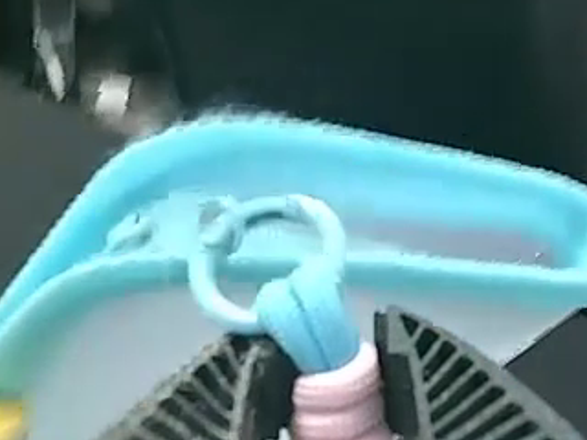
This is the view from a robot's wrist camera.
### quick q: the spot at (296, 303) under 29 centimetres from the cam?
Yes

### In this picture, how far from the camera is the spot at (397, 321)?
Around 12.7 centimetres

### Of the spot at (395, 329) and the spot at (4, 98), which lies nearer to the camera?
The spot at (395, 329)

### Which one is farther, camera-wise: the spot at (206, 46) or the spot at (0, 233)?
The spot at (206, 46)

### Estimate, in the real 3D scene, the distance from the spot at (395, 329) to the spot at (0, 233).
Around 41.8 centimetres

